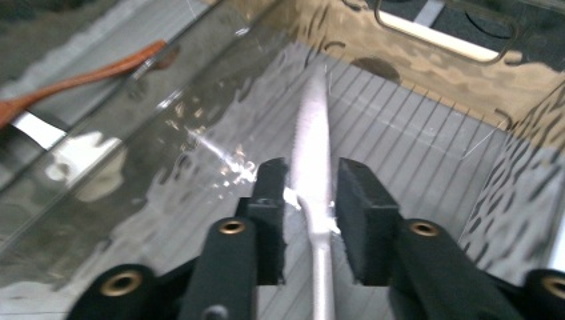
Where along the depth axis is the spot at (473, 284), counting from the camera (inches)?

2.0 inches

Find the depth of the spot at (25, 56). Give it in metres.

0.229 metres

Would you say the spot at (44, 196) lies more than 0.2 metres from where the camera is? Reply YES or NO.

NO

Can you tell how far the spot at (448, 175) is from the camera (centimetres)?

18.5 centimetres

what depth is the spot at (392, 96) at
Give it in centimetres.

21.5 centimetres

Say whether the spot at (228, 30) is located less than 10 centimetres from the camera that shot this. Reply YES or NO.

NO

